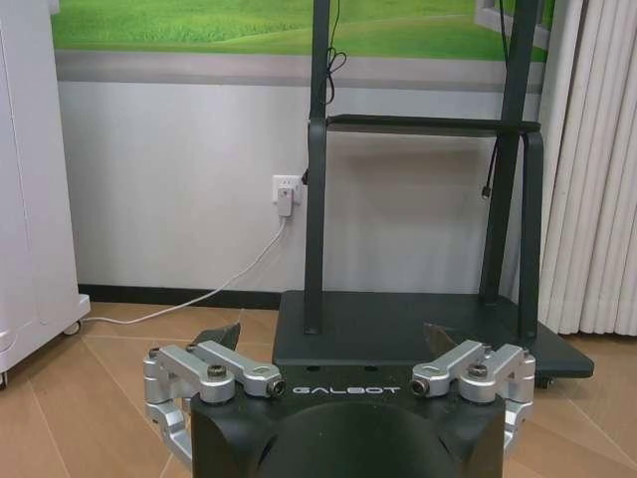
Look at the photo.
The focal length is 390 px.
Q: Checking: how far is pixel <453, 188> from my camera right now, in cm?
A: 119.0 centimeters.
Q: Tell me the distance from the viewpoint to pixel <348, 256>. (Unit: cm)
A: 124.3 centimeters.
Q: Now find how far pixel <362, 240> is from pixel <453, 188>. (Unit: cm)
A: 31.8 centimeters.
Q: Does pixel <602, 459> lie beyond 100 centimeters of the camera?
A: No.
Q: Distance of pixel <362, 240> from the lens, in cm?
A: 123.1 centimeters.
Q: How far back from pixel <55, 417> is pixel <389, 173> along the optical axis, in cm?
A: 43.5 centimeters.
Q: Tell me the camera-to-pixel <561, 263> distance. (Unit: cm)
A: 107.3 centimeters.
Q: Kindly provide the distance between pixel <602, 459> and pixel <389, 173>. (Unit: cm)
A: 82.3 centimeters.
